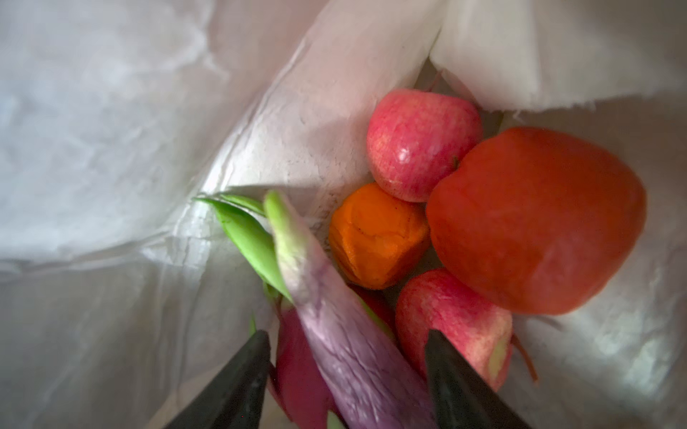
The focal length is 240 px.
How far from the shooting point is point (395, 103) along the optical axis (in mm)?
114

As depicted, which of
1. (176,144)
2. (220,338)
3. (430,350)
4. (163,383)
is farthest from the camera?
(220,338)

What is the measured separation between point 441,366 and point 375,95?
4.42 inches

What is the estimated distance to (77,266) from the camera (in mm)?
87

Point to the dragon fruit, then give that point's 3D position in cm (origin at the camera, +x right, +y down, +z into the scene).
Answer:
(301,371), at (-2.3, 7.7, 11.9)

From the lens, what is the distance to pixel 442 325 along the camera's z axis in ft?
0.364

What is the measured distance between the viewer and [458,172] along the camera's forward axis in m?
0.101

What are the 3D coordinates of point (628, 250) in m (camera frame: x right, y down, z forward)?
(0.090, 0.013, 0.077)

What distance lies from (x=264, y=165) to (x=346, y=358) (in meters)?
0.084

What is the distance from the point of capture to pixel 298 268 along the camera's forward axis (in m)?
0.091

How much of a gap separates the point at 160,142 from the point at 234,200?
1.92 inches

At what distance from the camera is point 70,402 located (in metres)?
0.085

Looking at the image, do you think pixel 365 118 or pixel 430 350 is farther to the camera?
pixel 365 118

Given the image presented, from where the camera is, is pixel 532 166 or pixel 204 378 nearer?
pixel 532 166

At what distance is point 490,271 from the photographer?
89mm

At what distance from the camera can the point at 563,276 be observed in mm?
77

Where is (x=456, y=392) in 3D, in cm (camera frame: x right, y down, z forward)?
(3.2, 5.1, 7.0)

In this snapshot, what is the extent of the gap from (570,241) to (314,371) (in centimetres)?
11.3
